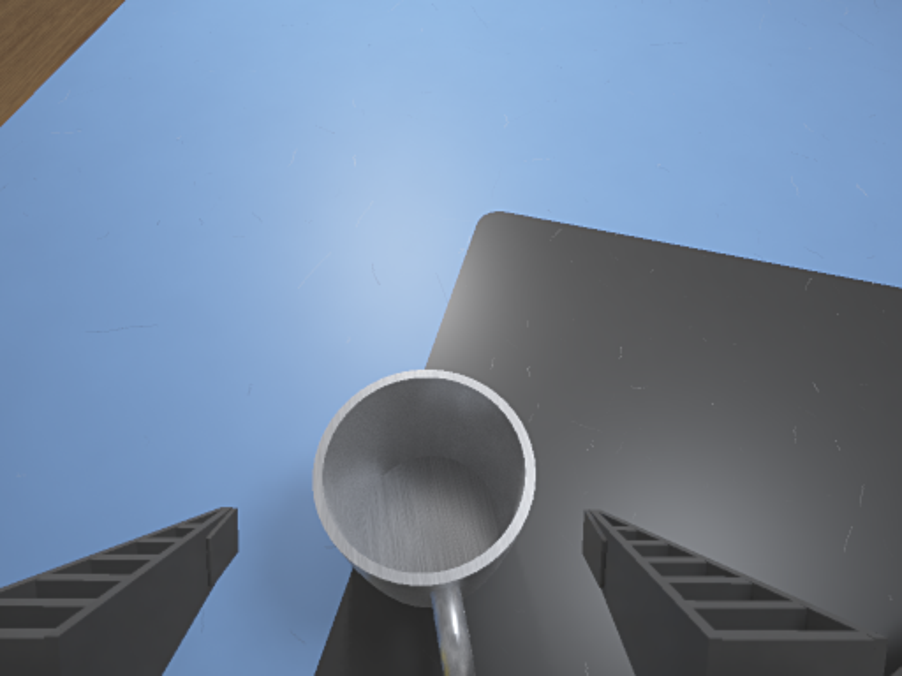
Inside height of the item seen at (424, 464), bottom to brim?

3 inches

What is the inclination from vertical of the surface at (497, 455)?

2°

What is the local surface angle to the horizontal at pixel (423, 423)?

87°

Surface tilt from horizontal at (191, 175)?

0°

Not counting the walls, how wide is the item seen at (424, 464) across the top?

3 inches

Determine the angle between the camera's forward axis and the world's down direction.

35°

